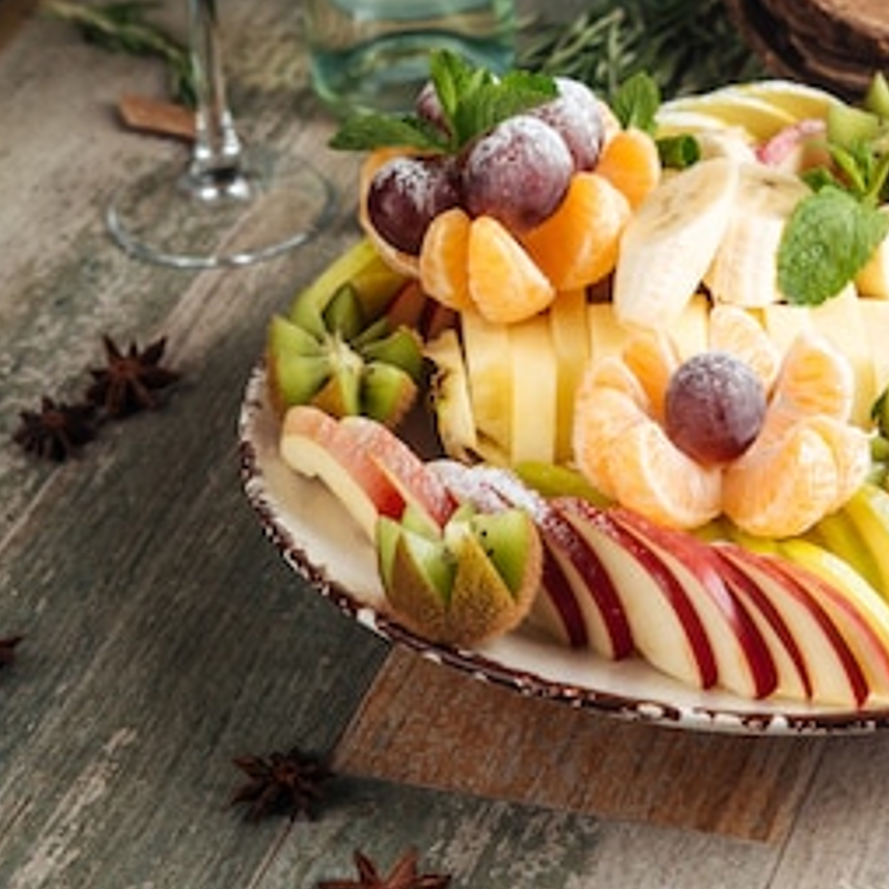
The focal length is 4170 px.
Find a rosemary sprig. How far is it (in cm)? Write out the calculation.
Location: (645, 36)
Endpoints: (519, 43), (740, 36)
Size in the image = √((740 − 519)² + (43 − 36)²) = 221 px
True size ≈ 7.6 cm
Distance from the camera = focal length × true size ÷ size in the image = 4170 × 7.6 ÷ 221 = 143.4 cm
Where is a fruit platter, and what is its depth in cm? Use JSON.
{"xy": [778, 400], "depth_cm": 114.3}
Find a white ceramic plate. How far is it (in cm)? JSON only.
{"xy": [652, 694], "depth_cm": 109.6}
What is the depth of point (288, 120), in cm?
143.1
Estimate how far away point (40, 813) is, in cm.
113.8
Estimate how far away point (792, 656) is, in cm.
108.8
